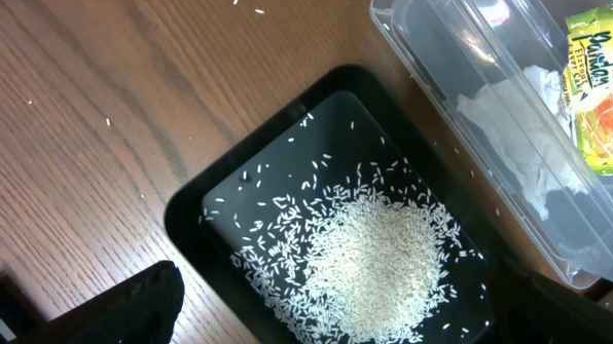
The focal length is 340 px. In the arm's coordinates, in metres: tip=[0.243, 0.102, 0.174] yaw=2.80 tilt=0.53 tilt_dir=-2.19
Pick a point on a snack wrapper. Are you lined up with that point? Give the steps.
Snack wrapper: at (607, 76)
Spot straight below the gripper: (295, 211)
Gap right in the picture ≈ 0.233 m
Gap up in the picture ≈ 0.109 m
Picture right, in the arm's axes = (cos(yaw), sin(yaw)) = (cos(2.80), sin(2.80)) = (-0.942, 0.335)
Picture up, in the arm's axes = (-sin(yaw), cos(yaw)) = (-0.335, -0.942)
Move = gap right × picture right + gap up × picture up = 0.233 × (-0.942, 0.335) + 0.109 × (-0.335, -0.942) = (-0.256, -0.025) m
Target = tip + move = (0.243, 0.102) + (-0.256, -0.025) = (-0.013, 0.077) m
Length of the move = √((-0.256)² + (-0.025)²) = 0.257 m
Lined up (within 0.02 m)? 0.257 ≥ 0.02, so no
